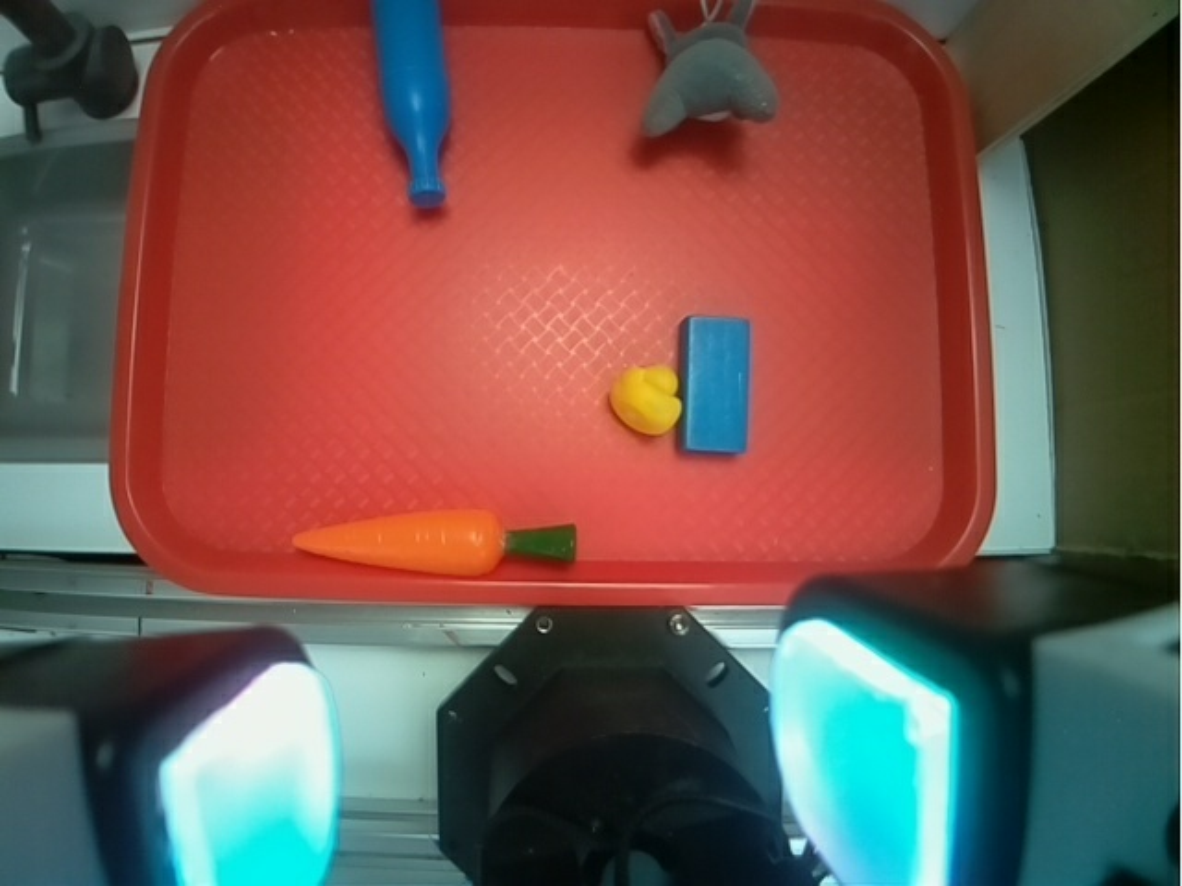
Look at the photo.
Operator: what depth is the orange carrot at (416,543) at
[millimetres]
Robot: about 256mm
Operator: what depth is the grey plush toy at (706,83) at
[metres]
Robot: about 0.252m
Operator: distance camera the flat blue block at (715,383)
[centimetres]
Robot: about 27.0cm
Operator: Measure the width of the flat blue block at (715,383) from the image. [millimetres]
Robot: about 32mm
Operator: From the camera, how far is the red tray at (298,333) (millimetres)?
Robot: about 282mm
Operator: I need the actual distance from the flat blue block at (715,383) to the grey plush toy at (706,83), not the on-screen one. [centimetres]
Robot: about 12.8cm
